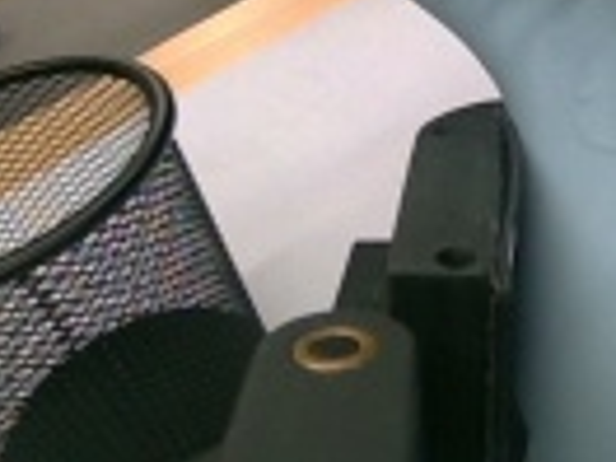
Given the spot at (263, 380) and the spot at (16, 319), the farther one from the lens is the spot at (16, 319).
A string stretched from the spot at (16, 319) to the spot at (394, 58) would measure 23.8 cm.
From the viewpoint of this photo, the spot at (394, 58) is 42.7 cm away.
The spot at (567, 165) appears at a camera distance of 8.9 cm.
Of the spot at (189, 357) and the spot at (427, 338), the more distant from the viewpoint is the spot at (189, 357).
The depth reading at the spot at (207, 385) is 26.2 cm.
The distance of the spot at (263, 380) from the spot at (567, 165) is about 3.6 cm.
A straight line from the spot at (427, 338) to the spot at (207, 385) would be 19.1 cm long.
